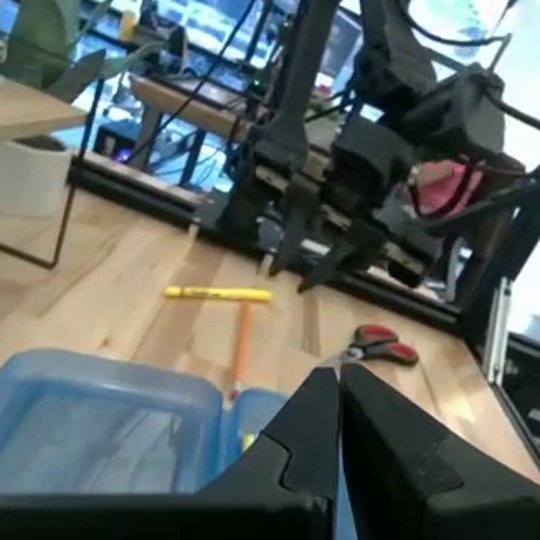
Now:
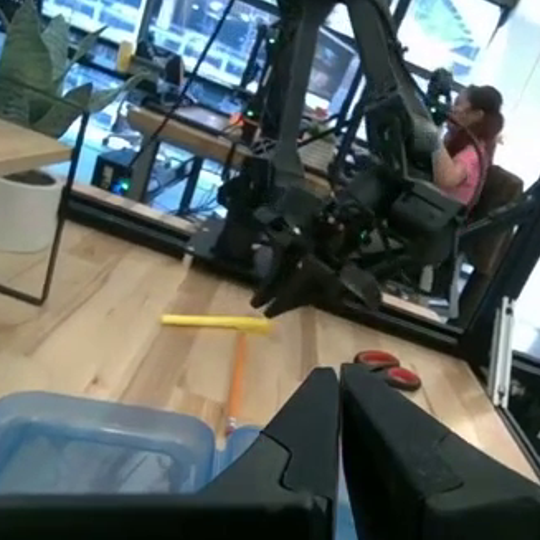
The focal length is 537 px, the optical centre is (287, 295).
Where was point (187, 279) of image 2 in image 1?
[192, 250]
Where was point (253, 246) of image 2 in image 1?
[258, 219]
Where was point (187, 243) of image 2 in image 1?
[193, 214]
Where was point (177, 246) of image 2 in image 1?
[183, 217]
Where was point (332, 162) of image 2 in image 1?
[335, 141]
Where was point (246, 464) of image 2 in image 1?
on the gripper
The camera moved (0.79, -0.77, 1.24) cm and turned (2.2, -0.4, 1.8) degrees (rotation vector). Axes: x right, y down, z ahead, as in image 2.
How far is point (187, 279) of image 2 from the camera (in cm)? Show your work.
Same point in image 1: (192, 250)
Lens distortion: small
Corrected for the turn = (192, 250) rotated by (-2.2, 0.4, -1.8) degrees = (195, 274)
Disparity in x = 195 - 187 = 8 px, too small to triangulate
Estimated depth ≈ 66.9 cm
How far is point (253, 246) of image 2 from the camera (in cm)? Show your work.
Same point in image 1: (258, 219)
Lens distortion: small
Corrected for the turn = (258, 219) rotated by (-2.2, 0.4, -1.8) degrees = (260, 241)
Disparity in x = 260 - 253 = 7 px, too small to triangulate
Estimated depth ≈ 71.8 cm
